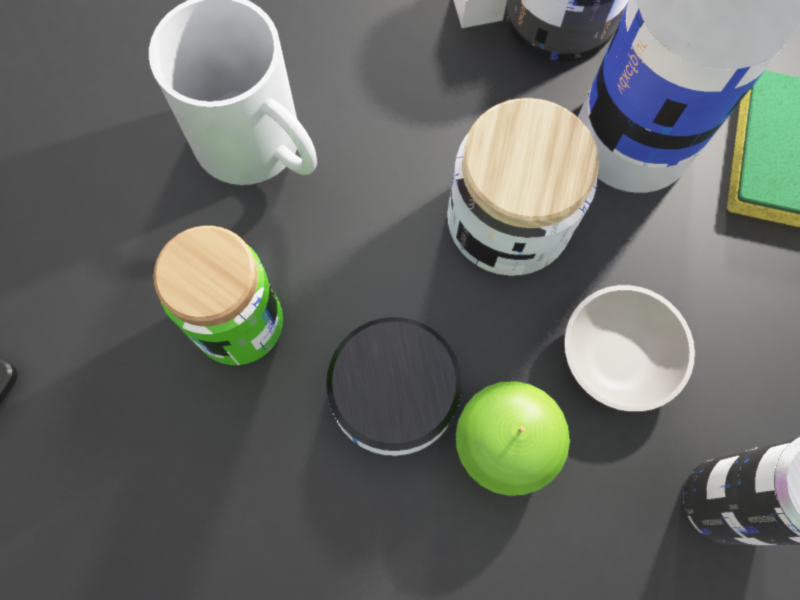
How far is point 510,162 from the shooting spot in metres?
0.468

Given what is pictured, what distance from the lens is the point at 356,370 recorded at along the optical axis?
1.616ft

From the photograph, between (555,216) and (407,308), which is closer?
(555,216)

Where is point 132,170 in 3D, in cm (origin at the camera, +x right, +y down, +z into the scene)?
(-19.3, -9.4, 57.0)

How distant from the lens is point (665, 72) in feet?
1.439

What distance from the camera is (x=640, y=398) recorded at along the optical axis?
0.512m

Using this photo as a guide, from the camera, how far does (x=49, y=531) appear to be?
496mm

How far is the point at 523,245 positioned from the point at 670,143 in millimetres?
115

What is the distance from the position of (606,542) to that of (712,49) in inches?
11.72

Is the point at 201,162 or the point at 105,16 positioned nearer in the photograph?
the point at 201,162

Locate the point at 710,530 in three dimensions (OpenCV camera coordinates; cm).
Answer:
(18.8, 13.9, 47.7)

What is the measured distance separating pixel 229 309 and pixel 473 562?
0.220 meters

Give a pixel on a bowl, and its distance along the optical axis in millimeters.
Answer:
(629, 348), 530 millimeters

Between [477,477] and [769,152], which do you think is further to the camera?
[769,152]

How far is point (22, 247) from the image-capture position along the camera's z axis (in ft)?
1.810

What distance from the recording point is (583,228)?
0.560 metres

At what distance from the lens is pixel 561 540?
498 millimetres

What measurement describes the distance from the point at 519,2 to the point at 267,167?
0.215m
